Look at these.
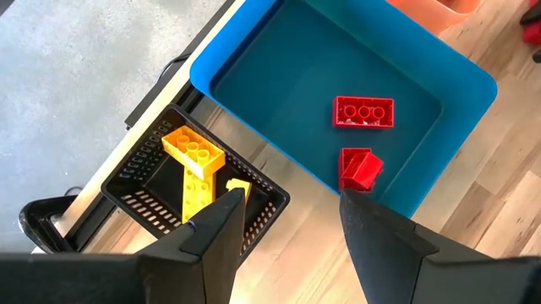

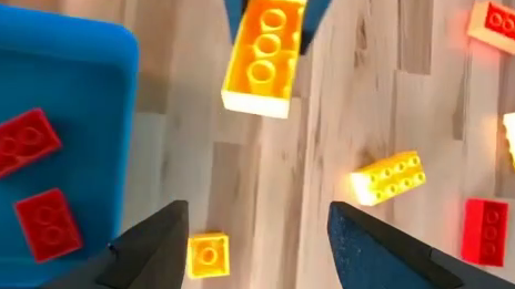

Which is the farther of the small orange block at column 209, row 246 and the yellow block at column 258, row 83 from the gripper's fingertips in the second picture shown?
small orange block
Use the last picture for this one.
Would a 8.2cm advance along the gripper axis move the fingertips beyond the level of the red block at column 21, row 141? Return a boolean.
false
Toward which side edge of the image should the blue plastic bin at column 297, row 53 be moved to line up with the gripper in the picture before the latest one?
left
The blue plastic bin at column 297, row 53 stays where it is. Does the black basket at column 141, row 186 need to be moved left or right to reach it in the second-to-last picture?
right
